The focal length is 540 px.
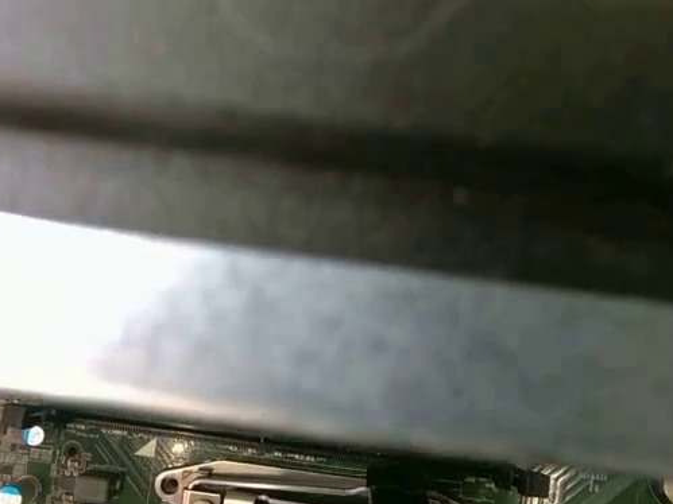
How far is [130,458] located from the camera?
16.8cm

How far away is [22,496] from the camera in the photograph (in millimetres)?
161

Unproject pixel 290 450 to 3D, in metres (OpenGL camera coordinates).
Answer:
(-0.014, -0.062, -0.162)

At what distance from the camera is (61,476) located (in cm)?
16.8

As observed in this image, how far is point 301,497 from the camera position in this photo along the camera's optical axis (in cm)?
16.0

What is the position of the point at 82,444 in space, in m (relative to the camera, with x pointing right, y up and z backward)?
(-0.080, -0.061, -0.169)

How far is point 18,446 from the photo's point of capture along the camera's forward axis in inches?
6.68

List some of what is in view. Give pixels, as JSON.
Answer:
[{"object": "blurred grey case wall", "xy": [341, 307]}]

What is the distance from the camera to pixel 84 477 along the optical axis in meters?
0.161

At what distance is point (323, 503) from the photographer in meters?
0.159

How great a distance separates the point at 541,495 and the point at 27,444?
0.515 feet

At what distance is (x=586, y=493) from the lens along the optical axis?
0.524 feet
